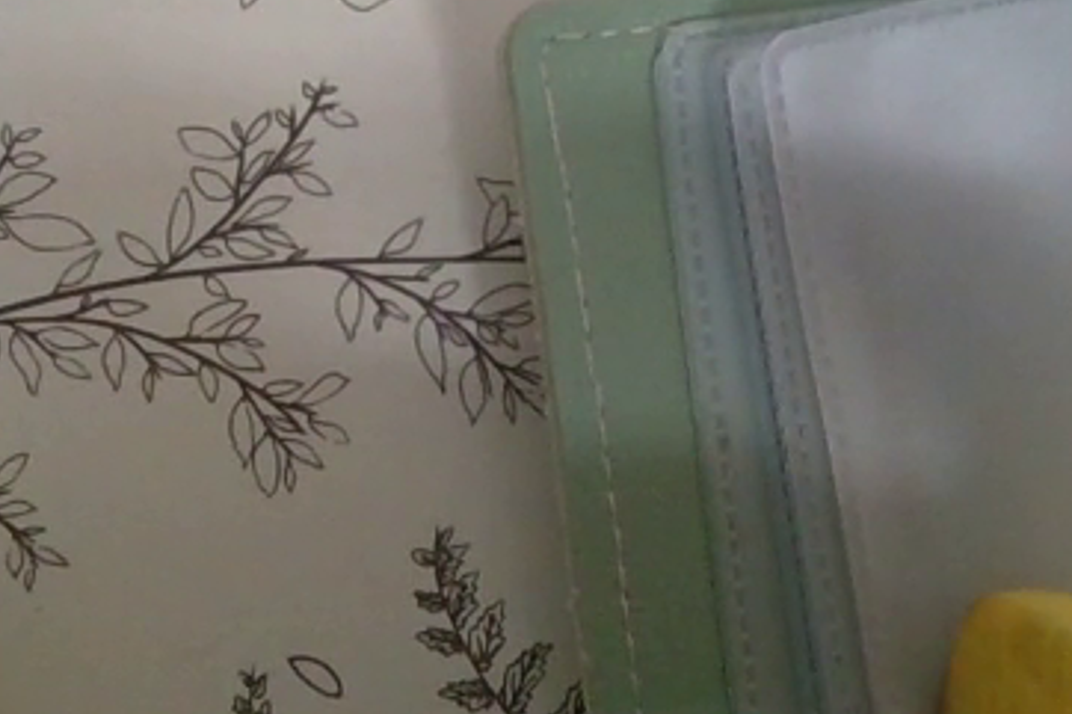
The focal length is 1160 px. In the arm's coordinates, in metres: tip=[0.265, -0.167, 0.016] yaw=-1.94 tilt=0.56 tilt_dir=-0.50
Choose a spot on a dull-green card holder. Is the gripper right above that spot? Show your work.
Dull-green card holder: pixel (590, 484)
Where the gripper would land: (479, 620)
Offset right in the image: about 0.009 m
Offset up in the image: about 0.012 m
Image right, in the arm's axes = (cos(yaw), sin(yaw)) = (cos(-1.94), sin(-1.94)) = (-0.361, -0.933)
Image up, in the arm's axes = (-sin(yaw), cos(yaw)) = (0.933, -0.361)
Move = offset right * image right + offset up * image up = 0.009 * (-0.361, -0.933) + 0.012 * (0.933, -0.361) = (0.008, -0.013) m
New position = tip + move = (0.265, -0.167) + (0.008, -0.013) = (0.273, -0.180) m
Length of the move = sqrt(0.008^2 + (-0.013)^2) = 0.015 m
Lined up (within 0.02 m)? 0.015 < 0.02, so yes
